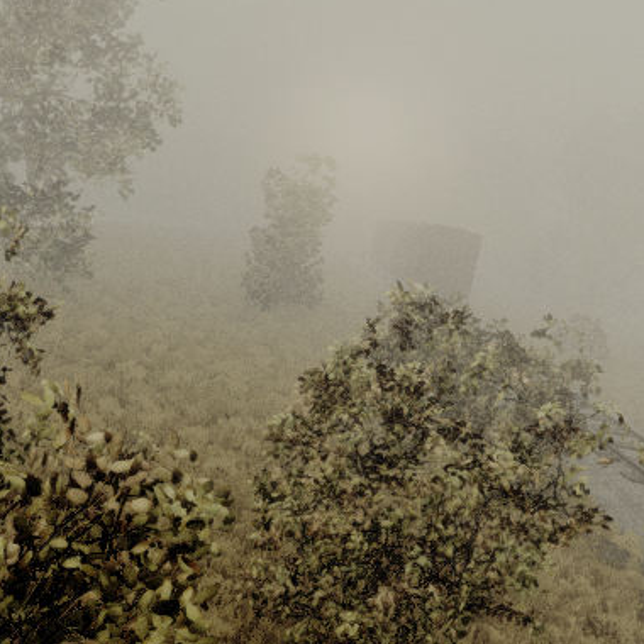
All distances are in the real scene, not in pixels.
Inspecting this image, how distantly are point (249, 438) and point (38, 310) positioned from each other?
736cm

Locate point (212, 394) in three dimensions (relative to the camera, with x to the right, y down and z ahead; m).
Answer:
(-2.60, 1.62, 12.87)

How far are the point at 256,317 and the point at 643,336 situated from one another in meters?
34.7

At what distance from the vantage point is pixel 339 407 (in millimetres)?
6166

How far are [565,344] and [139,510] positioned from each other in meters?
31.2

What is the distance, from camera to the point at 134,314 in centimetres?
1963

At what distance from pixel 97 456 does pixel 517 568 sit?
11.8ft

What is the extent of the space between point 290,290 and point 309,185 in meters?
5.09

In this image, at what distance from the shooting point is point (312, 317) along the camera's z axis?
24.9 meters

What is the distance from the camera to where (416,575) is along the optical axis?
205 inches

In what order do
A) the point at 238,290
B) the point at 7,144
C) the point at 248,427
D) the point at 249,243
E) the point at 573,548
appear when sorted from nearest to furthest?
the point at 573,548
the point at 248,427
the point at 7,144
the point at 238,290
the point at 249,243

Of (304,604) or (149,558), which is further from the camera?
(304,604)

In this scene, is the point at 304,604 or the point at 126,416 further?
the point at 126,416

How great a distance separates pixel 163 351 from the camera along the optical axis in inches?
610

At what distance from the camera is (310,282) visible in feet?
84.4

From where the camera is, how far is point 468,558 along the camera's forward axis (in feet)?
17.2

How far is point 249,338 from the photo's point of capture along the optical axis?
20.3m

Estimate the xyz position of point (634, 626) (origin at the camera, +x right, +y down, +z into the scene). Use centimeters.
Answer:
(423, 407, 840)

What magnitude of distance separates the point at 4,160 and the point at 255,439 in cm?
1284

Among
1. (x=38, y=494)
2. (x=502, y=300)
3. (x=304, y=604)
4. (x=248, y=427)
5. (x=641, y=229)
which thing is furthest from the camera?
(x=502, y=300)

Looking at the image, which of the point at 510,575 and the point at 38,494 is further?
the point at 510,575
